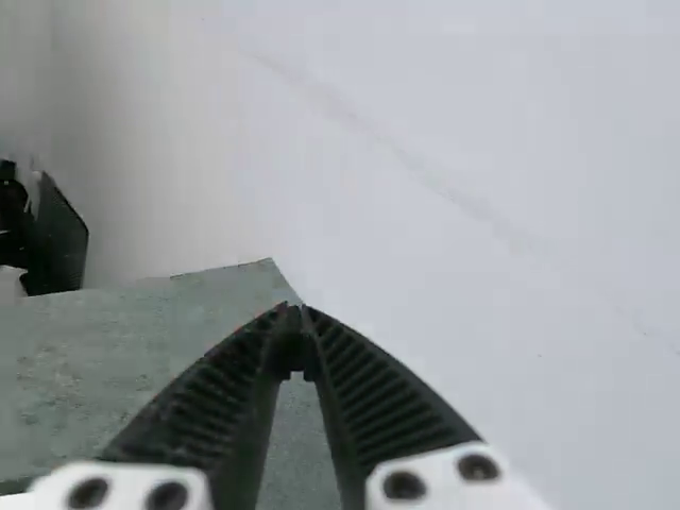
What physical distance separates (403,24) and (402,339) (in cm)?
23.7

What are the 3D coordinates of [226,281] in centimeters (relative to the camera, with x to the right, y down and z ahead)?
(-12.4, 3.7, 55.6)

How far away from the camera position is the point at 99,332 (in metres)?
0.443

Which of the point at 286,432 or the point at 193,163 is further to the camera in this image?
the point at 193,163

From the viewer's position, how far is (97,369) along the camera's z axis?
0.411 m

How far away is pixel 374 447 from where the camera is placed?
87 millimetres

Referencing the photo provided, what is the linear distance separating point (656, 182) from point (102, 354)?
0.427m

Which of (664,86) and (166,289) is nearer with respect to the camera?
(664,86)

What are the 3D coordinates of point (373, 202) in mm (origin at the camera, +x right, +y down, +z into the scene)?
(32, -38, 391)

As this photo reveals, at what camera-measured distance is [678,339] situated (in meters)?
0.253

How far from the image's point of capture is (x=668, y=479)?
0.267m

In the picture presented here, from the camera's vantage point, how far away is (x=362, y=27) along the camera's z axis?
0.367m

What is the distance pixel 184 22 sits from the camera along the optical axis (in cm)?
55.2

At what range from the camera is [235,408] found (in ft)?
0.307

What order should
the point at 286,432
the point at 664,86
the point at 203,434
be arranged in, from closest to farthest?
the point at 203,434, the point at 664,86, the point at 286,432

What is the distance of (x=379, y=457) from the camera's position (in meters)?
0.084

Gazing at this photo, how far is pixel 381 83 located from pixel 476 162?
100 mm

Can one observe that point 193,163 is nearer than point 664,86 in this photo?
No

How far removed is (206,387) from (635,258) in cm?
25.0

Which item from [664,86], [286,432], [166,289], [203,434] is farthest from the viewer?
[166,289]

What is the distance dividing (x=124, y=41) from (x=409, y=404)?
72.7 centimetres

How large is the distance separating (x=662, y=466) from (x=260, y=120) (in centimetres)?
41.5

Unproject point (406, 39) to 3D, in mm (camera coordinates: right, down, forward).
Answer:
(51, -147, 342)
